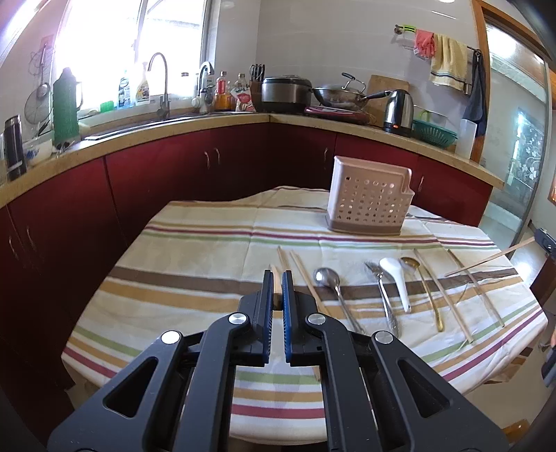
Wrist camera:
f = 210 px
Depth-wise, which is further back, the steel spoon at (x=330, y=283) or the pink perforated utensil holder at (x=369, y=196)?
pink perforated utensil holder
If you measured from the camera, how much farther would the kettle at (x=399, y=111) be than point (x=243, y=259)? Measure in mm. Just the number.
402
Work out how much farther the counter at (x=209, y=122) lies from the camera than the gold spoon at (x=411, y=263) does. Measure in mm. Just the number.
320
